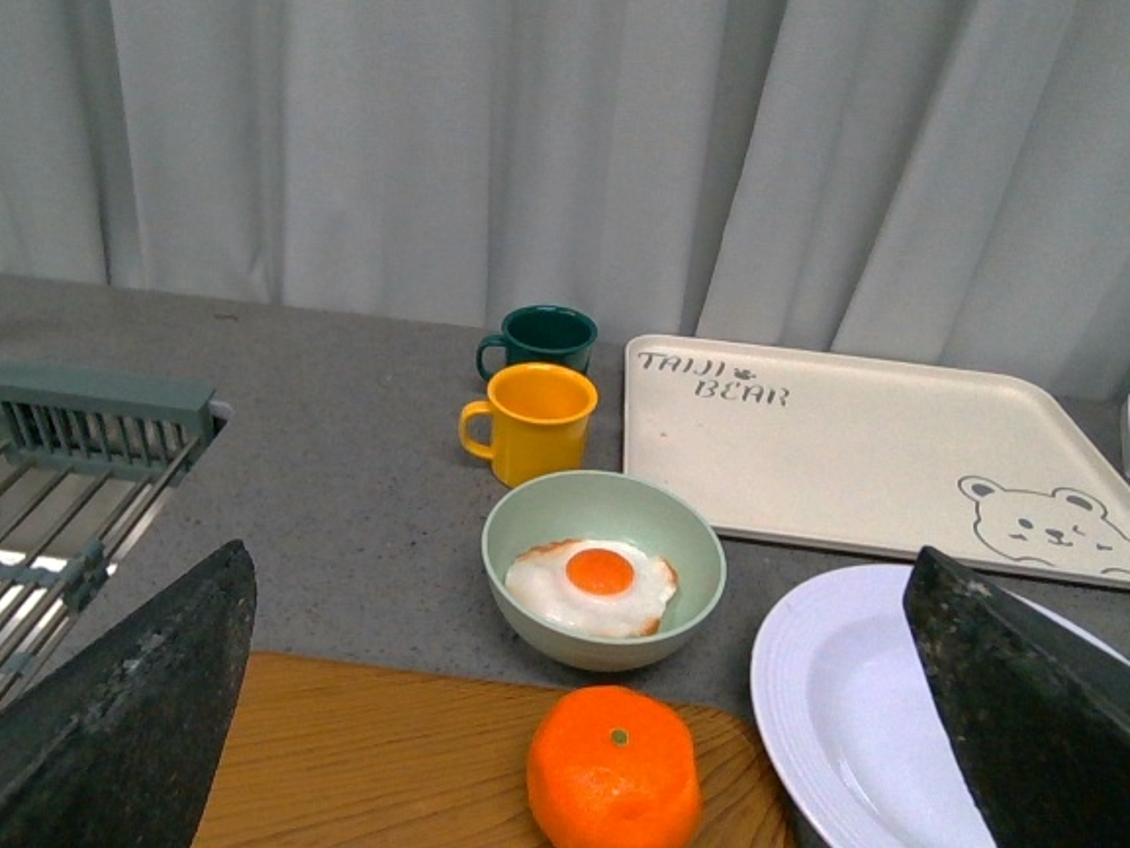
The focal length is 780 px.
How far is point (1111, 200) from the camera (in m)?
0.62
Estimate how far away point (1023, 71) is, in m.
0.57
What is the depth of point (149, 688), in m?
0.07
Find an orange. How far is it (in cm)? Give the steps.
Location: (610, 768)
Endpoints: (527, 780), (698, 780)
Apparent size = 698 - 527 = 171 px
Actual size ~ 7.0 cm
Depth = focal length * actual size / apparent size = 780 * 7.0 / 171 = 31.9 cm
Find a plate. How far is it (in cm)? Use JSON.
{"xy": [858, 749], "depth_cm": 39.3}
